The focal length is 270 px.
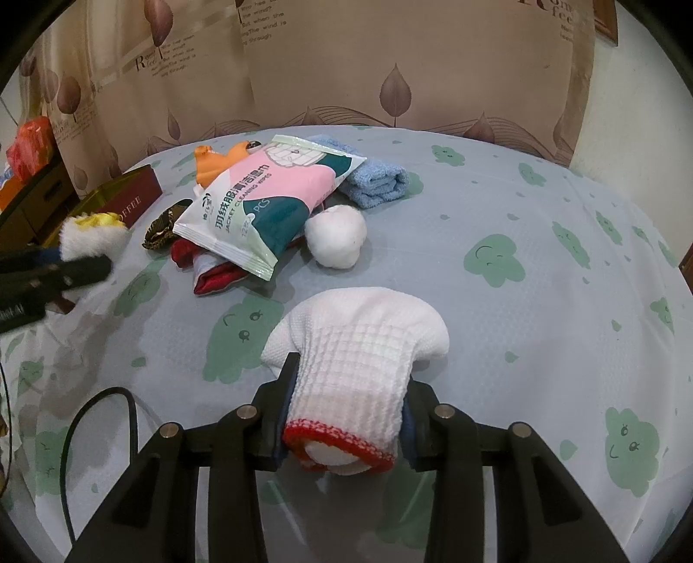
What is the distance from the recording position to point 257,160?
169 mm

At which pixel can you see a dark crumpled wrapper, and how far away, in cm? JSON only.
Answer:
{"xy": [160, 230], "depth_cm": 19.7}

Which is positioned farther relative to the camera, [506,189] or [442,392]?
[506,189]

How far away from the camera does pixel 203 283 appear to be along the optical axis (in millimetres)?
162

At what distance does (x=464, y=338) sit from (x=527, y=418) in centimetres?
5.8

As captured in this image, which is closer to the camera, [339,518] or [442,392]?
[339,518]

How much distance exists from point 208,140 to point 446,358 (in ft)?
1.942

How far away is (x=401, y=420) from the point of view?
3.06 inches

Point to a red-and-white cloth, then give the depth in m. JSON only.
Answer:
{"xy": [208, 273], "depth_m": 0.160}

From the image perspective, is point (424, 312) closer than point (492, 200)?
Yes

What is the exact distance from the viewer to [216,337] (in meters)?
0.146

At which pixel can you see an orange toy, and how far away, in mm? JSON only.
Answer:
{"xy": [212, 163], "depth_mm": 201}

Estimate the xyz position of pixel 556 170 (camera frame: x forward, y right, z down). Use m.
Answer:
(0.291, 0.338, -0.196)

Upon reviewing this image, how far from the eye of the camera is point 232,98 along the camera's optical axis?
0.381 m

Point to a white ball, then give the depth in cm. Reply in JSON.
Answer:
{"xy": [335, 236], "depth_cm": 15.4}

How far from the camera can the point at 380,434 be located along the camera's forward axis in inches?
2.82

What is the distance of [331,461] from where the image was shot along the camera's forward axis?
71mm

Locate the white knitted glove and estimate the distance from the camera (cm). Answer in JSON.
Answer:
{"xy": [355, 347], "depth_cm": 9.3}

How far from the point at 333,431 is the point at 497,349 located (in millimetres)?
108

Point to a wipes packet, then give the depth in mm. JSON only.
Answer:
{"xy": [268, 204], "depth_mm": 149}

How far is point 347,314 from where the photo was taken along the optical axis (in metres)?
0.109

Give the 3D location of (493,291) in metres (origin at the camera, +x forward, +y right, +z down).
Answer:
(0.155, 0.096, -0.001)

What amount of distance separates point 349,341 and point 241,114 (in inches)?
20.90
